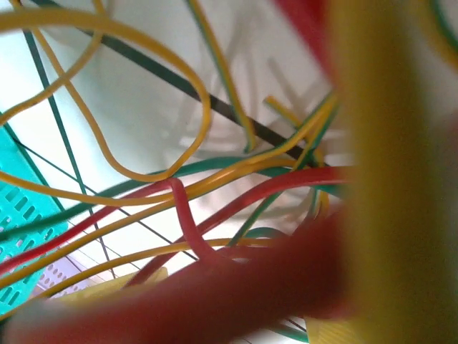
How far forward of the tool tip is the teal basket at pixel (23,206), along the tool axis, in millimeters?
68 millimeters

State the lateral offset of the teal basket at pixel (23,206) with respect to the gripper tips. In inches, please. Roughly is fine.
5 inches left

